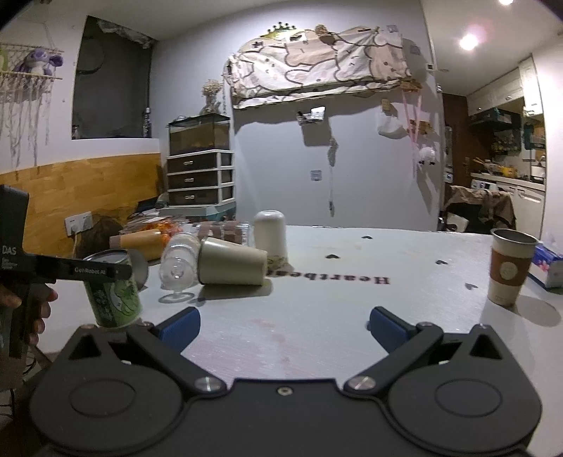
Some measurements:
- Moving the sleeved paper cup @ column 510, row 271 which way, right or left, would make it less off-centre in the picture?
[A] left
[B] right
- A
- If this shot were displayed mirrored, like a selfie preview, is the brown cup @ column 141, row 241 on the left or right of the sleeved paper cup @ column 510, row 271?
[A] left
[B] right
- B
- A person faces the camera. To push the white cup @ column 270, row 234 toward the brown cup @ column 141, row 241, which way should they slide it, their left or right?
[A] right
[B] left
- A
